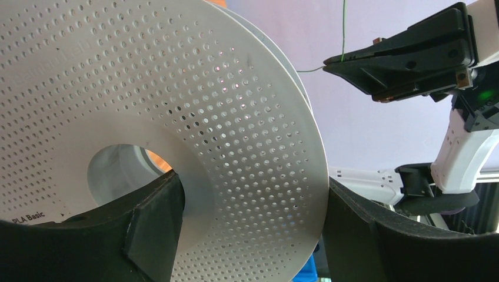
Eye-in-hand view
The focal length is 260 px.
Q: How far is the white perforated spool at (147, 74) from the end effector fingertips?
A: approx. 7.7 cm
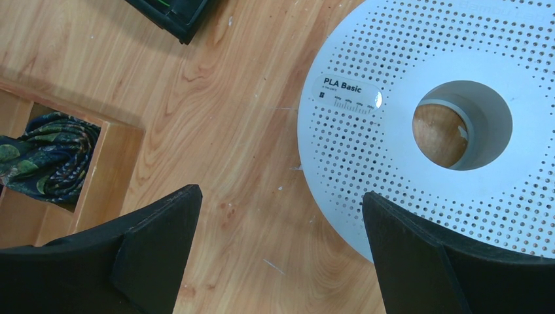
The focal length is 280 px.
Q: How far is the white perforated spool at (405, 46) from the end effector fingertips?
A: approx. 12.2 cm
